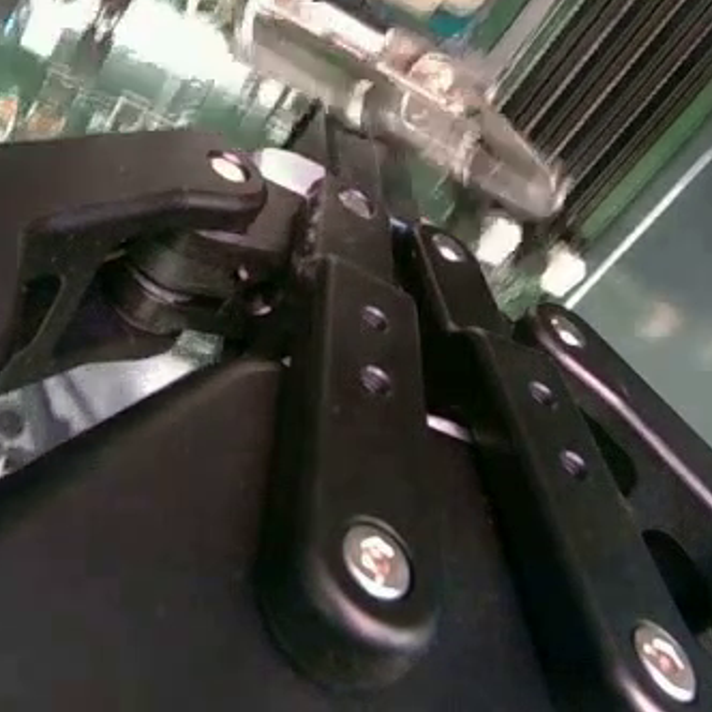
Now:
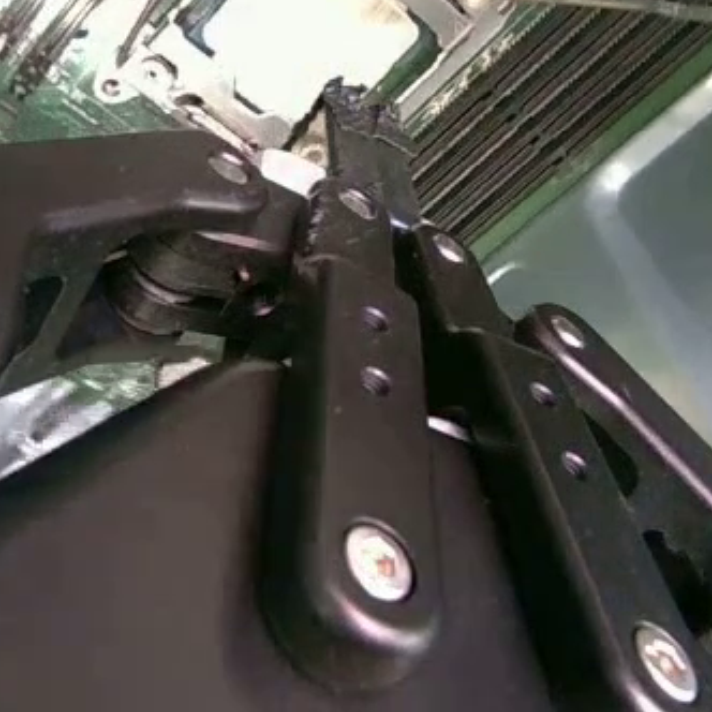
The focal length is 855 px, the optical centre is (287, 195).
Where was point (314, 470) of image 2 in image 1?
on the gripper
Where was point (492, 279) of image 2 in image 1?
[699, 167]
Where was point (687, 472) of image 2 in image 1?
on the gripper
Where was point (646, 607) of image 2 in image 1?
on the gripper
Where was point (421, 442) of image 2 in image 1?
on the gripper
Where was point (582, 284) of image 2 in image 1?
out of view
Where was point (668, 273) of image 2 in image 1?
out of view
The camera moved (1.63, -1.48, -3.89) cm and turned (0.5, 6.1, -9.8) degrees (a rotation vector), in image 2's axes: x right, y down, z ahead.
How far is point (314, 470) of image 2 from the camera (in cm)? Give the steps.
In image 1: it moves with the camera, so can't triangulate
Estimated depth: about 6.8 cm
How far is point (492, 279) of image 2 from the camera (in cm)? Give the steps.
In image 1: (699, 167)
Lens distortion: small
With the camera's turn undone = (699, 167) rotated by (-0.5, -6.1, 9.8) degrees = (591, 235)
Parallax in x = 591 - 492 = 99 px
Pixels from centre = 591 - 287 = 304 px
Depth = (focal length * move right - pixels from centre * move ahead) / parallax = (855 * 1.63 - 304 * (-3.89)) / 99 = (1393.65 - (-1182.56)) / 99 = 2576.21 / 99 = 26.0 cm
